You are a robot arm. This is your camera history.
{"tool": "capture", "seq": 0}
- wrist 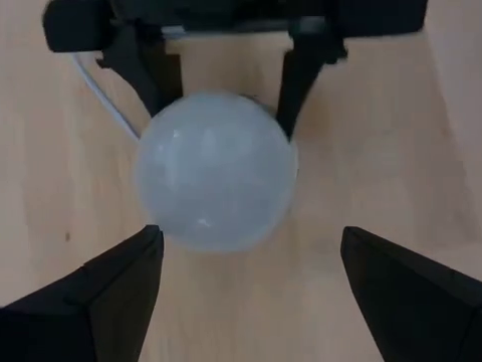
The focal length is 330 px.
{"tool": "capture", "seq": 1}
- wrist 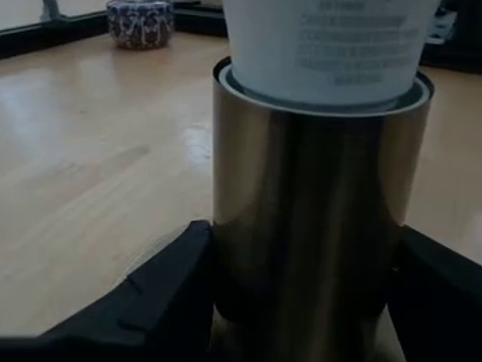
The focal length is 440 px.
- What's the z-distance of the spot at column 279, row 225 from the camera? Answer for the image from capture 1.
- From where the picture was taken, the spot at column 279, row 225 is about 82 mm away.
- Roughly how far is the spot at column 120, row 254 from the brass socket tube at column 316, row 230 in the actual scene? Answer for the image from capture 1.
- The actual distance between the spot at column 120, row 254 and the brass socket tube at column 316, row 230 is close to 95 mm.
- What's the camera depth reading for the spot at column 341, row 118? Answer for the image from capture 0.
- From where the picture was taken, the spot at column 341, row 118 is about 255 mm away.
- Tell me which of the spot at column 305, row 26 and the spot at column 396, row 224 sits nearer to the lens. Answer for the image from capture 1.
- From the camera's viewpoint, the closer of the spot at column 305, row 26 and the spot at column 396, row 224 is the spot at column 305, row 26.
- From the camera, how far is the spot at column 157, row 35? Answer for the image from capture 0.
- The spot at column 157, row 35 has a depth from the camera of 180 mm.
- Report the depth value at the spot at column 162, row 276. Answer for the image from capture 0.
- In camera coordinates, the spot at column 162, row 276 has a depth of 250 mm.
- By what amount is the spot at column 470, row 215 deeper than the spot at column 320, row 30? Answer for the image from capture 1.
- Subtracting the depth of the spot at column 320, row 30 from that of the spot at column 470, row 215 gives 116 mm.
